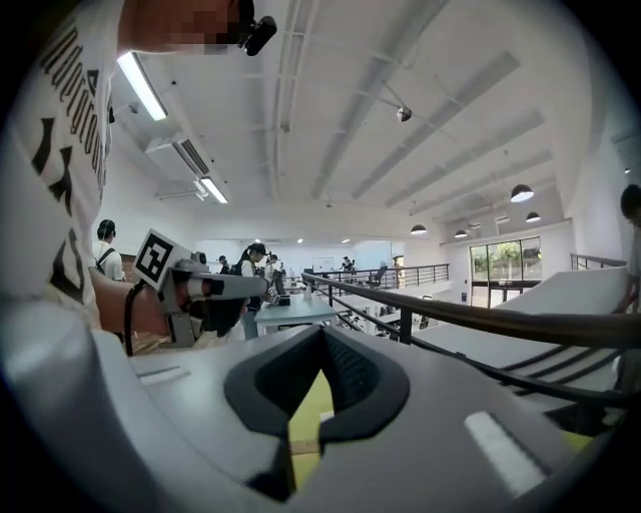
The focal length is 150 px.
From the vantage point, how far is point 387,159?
3.577 m

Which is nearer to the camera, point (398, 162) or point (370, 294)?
point (370, 294)

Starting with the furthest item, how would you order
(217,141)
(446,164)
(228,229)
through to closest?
1. (228,229)
2. (446,164)
3. (217,141)

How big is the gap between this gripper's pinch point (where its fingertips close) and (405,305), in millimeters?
829

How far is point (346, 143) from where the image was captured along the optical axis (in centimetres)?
275.3

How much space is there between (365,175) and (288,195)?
8.612ft

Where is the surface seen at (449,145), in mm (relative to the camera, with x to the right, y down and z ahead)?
(3026, -2421, 2605)

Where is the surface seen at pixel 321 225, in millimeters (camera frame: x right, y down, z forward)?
(-112, -741, 5545)

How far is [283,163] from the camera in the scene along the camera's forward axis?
3193 mm

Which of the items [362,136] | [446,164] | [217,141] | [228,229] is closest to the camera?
[217,141]

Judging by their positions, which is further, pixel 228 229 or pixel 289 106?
pixel 228 229

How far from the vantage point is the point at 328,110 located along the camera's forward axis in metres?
2.090

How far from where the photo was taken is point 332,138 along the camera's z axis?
2783mm

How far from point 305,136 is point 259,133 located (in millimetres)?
904

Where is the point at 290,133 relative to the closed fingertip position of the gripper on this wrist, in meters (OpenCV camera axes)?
(-0.596, -2.095, 2.242)

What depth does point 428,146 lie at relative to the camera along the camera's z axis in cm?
279.7

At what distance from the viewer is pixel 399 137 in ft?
9.110

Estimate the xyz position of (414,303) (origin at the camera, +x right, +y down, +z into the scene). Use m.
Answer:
(0.470, 0.299, 0.693)

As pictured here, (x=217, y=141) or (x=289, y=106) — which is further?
(x=217, y=141)

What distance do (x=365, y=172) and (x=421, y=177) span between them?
6.173 feet

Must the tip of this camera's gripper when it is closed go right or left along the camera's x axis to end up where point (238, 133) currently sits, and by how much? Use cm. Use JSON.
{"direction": "left", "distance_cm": 155.6}

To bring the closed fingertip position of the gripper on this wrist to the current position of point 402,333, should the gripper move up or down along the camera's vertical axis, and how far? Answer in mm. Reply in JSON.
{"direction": "down", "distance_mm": 462}

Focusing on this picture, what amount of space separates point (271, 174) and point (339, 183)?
7.155ft

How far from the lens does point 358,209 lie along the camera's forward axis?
5825mm

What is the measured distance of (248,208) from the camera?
4816mm

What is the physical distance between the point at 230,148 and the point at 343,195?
13.188 ft

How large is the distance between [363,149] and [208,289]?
4026 mm
